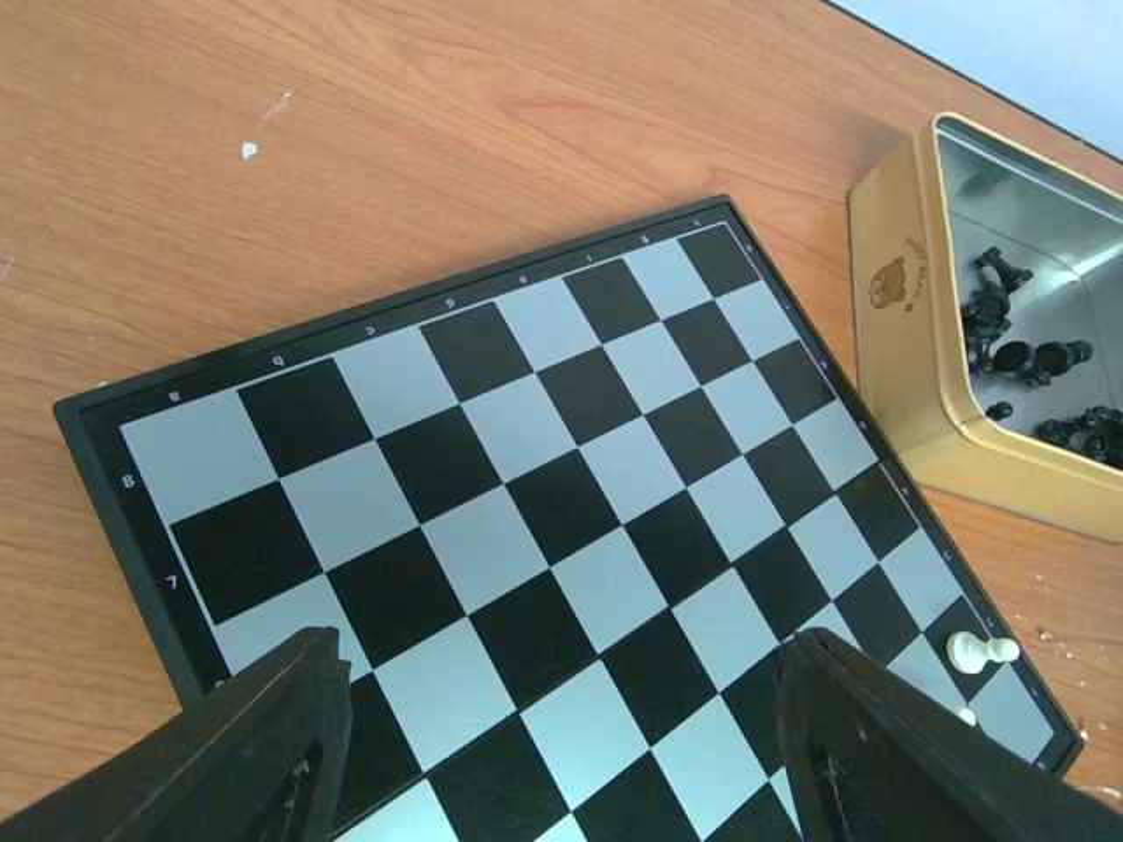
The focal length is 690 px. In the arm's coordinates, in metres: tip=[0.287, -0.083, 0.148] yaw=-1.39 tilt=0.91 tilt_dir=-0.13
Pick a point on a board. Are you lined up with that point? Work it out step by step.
Board: pixel (564, 478)
Spot straight below the gripper: (413, 701)
Gap right in the image ≈ 0.046 m
Gap up in the image ≈ 0.073 m
Image right, in the arm's axes = (cos(yaw), sin(yaw)) = (cos(-1.39), sin(-1.39)) = (0.180, -0.984)
Image up, in the arm's axes = (-sin(yaw), cos(yaw)) = (0.984, 0.180)
Move = gap right * image right + gap up * image up = 0.046 * (0.180, -0.984) + 0.073 * (0.984, 0.180) = (0.080, -0.032) m
Target = tip + move = (0.287, -0.083) + (0.080, -0.032) = (0.367, -0.115) m
Distance to move = sqrt(0.080^2 + (-0.032)^2) = 0.086 m
Lined up (within 0.02 m)? 0.086 >= 0.02, so no
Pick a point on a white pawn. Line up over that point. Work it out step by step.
White pawn: pixel (969, 653)
Spot straight below the gripper: (413, 701)
Gap right in the image ≈ 0.213 m
Gap up in the image ≈ 0.019 m
Image right, in the arm's axes = (cos(yaw), sin(yaw)) = (cos(-1.39), sin(-1.39)) = (0.180, -0.984)
Image up, in the arm's axes = (-sin(yaw), cos(yaw)) = (0.984, 0.180)
Move = gap right * image right + gap up * image up = 0.213 * (0.180, -0.984) + 0.019 * (0.984, 0.180) = (0.057, -0.206) m
Target = tip + move = (0.287, -0.083) + (0.057, -0.206) = (0.344, -0.289) m
Distance to move = sqrt(0.057^2 + (-0.206)^2) = 0.214 m
Lined up before the move (within 0.02 m)? 0.214 >= 0.02, so no
